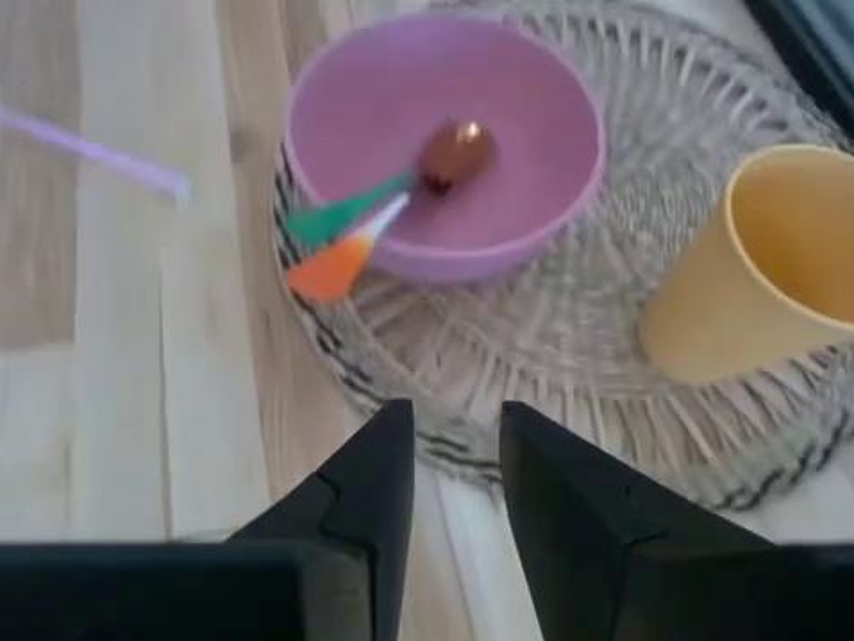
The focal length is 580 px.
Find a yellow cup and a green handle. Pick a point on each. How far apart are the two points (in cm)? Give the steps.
Yellow cup: pixel (804, 274), depth ≈ 26.0 cm
Green handle: pixel (317, 225), depth ≈ 23.8 cm
Offset in the image plane ≈ 21.7 cm
Depth offset = 26.0 − 23.8 = 2.2 cm
Total distance = √(offset in the image plane² + depth offset²) = √(21.7² + 2.2²) = 21.8 cm
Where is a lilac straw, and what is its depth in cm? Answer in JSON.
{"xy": [154, 172], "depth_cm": 34.4}
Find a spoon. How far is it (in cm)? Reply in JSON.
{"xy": [460, 145], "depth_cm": 32.3}
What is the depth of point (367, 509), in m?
0.065
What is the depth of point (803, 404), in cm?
30.0
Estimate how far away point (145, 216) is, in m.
0.329
